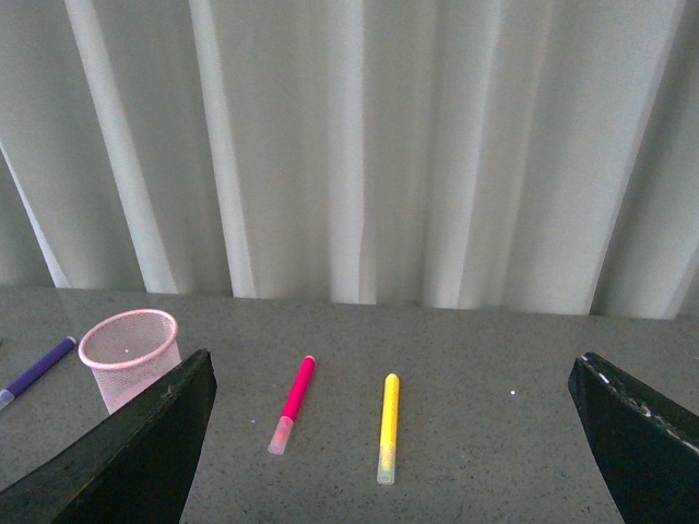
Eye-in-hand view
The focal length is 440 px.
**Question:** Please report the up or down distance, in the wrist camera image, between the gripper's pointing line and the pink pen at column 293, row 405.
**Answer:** Should be 28.6 cm down.

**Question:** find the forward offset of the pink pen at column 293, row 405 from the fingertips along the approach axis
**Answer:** 24.8 cm or so.

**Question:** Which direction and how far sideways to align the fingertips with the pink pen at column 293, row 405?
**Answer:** 6.9 cm to the left, more or less.

